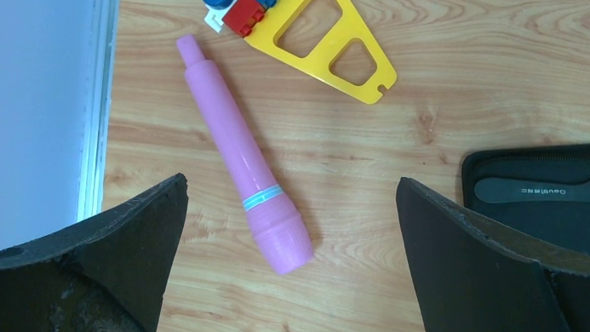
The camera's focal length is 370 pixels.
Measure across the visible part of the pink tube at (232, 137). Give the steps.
Actual span ~ 23.2 cm
Endpoints: (182, 37), (297, 267)
Span in the image = sqrt((297 - 182)**2 + (267 - 37)**2) = 257 px
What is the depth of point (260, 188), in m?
0.311
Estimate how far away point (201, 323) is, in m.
0.361
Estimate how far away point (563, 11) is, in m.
0.286
